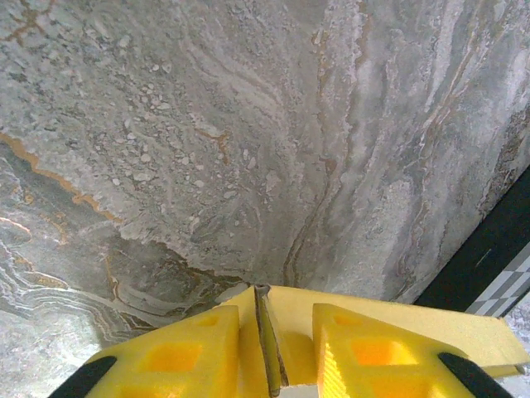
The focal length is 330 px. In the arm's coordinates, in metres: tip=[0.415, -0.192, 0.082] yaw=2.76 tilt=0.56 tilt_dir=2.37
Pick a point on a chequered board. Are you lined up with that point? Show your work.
Chequered board: at (510, 285)
Spot straight below the gripper: (273, 321)
Offset right in the image ≈ 0.309 m
Offset up in the image ≈ -0.206 m, after correcting for the viewing angle (in raw pixels, the point is above the landing spot)
Image right, in the arm's axes = (cos(yaw), sin(yaw)) = (cos(2.76), sin(2.76)) = (-0.928, 0.372)
Image up, in the arm's axes = (-sin(yaw), cos(yaw)) = (-0.372, -0.928)
Move = offset right × image right + offset up × image up = 0.309 × (-0.928, 0.372) + (-0.206) × (-0.372, -0.928) = (-0.210, 0.306) m
New position = tip + move = (0.415, -0.192) + (-0.210, 0.306) = (0.205, 0.114) m
Distance to move = √((-0.210)² + 0.306²) = 0.371 m
Lined up (within 0.02 m)? 0.371 ≥ 0.02, so no
